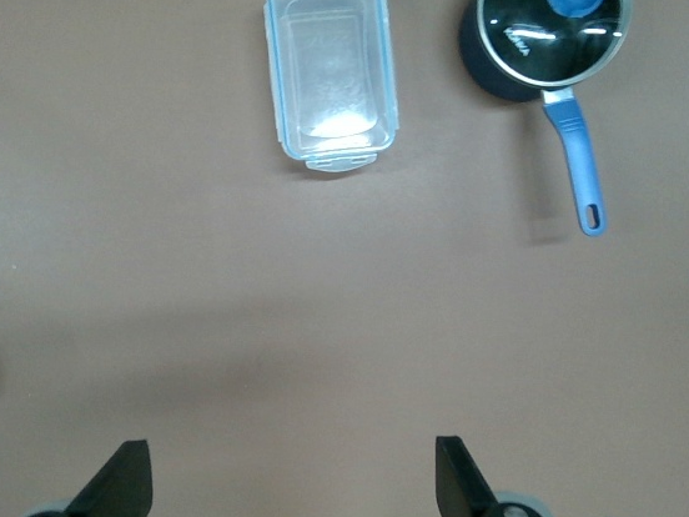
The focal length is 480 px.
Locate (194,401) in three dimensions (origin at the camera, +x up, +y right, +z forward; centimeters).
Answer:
(-19.3, -20.3, 63.7)

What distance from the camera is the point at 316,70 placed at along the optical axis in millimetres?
601

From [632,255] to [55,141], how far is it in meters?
0.777

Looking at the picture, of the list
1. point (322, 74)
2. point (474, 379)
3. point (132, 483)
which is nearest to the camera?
point (132, 483)

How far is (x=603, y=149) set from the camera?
2.136 ft

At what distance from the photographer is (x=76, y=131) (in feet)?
1.999

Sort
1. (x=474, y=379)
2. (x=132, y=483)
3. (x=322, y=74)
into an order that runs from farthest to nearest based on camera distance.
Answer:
(x=474, y=379) > (x=322, y=74) > (x=132, y=483)

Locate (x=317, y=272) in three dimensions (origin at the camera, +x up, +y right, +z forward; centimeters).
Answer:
(-1.9, -3.6, 63.8)

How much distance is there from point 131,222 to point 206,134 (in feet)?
0.496

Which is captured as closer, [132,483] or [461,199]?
[132,483]

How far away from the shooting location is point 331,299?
2.101 feet

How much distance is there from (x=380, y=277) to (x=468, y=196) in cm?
15.8

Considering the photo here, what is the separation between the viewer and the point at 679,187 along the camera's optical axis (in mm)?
660

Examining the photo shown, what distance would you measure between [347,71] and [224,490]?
1.885 feet

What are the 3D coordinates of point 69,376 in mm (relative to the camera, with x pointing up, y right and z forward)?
(-159, -370, 628)

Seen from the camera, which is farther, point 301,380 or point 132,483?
point 301,380

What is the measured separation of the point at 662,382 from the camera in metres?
0.676

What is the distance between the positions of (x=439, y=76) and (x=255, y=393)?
1.584 ft

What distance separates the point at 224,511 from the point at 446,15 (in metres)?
0.721

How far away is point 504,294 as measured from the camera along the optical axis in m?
0.655

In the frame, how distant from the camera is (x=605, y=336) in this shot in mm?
667

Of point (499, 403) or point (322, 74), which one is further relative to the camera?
point (499, 403)

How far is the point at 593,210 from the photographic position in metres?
0.583
